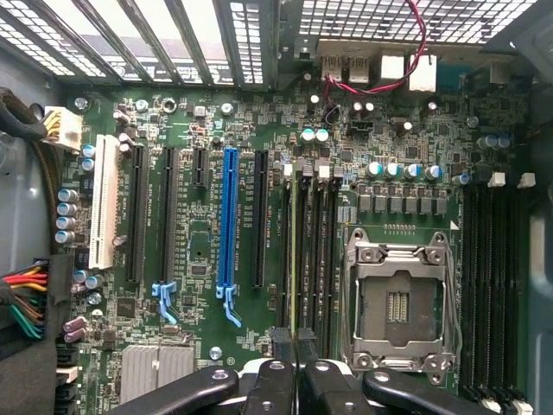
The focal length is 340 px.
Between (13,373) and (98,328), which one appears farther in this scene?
(98,328)

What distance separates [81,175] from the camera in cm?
23.0

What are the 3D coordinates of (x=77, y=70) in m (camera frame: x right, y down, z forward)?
(-0.126, -0.089, 0.213)

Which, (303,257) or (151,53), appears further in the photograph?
(303,257)

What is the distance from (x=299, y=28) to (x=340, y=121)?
0.07 m

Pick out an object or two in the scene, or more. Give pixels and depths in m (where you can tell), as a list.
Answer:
- red-and-black twisted wire (383,89)
- ram (293,258)
- CPU socket (400,302): 0.230 m

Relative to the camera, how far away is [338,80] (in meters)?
0.22

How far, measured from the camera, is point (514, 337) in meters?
0.23

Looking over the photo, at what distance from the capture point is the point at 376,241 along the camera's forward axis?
0.762 ft

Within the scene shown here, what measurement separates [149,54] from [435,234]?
0.21m

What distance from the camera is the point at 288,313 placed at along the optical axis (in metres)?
0.23

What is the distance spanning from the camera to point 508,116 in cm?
23.8

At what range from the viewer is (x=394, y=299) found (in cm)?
22.9

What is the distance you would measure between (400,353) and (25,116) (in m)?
0.27

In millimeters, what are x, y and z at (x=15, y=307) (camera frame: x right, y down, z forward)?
(-144, 53, 186)

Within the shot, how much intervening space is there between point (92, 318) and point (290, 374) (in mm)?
179

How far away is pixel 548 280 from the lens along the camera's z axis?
223 mm

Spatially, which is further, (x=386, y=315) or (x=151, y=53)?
(x=386, y=315)
